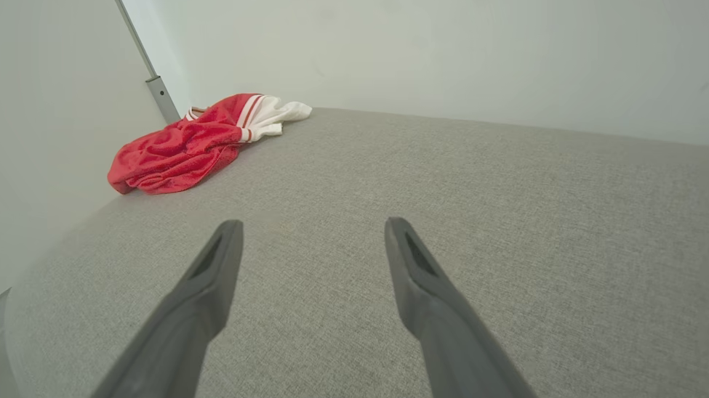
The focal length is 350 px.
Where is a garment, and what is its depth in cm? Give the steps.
Pixel: (166, 161)
Endpoints: (116, 188), (280, 100)
Apparent size = √((280 − 116)² + (188 − 100)²) = 186 px
True size ≈ 25.3 cm
Distance = focal length × true size / apparent size = 350 × 25.3 / 186 = 47.6 cm
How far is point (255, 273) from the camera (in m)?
0.272
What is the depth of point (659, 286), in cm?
18.2
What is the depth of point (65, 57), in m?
0.857
